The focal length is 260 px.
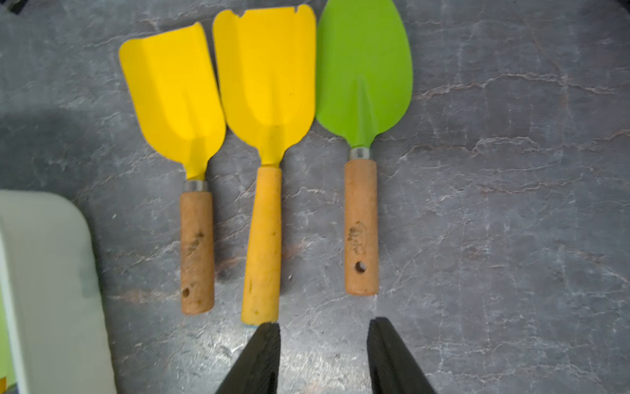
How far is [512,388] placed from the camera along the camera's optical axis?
7.00 inches

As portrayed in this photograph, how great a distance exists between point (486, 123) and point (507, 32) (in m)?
0.058

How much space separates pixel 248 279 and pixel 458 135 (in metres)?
0.172

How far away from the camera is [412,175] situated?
18.5 cm

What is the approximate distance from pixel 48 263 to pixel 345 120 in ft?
0.751

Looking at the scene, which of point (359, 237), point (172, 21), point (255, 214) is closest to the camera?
point (359, 237)

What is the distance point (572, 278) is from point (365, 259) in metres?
0.144

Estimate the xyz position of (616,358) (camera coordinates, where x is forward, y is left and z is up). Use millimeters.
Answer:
(166, -201, -100)

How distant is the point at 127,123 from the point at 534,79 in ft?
1.011

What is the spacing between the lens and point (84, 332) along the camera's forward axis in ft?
0.669

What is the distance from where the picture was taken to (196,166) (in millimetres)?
203

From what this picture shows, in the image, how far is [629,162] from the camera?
16.1 centimetres

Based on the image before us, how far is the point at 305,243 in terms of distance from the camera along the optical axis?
200mm

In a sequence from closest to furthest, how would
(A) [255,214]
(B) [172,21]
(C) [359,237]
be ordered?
(C) [359,237]
(A) [255,214]
(B) [172,21]

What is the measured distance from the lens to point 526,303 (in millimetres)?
175

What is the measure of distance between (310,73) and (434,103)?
8.9 cm

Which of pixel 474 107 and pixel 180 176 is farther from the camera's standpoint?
pixel 180 176

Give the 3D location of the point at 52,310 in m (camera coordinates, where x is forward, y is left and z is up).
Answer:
(0.183, 0.178, -0.072)

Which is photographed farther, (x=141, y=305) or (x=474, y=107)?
(x=141, y=305)

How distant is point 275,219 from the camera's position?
0.604ft

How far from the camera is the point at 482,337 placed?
0.592 ft

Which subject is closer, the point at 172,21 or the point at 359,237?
the point at 359,237

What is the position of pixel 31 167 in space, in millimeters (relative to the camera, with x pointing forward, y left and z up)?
(240, 251, 24)
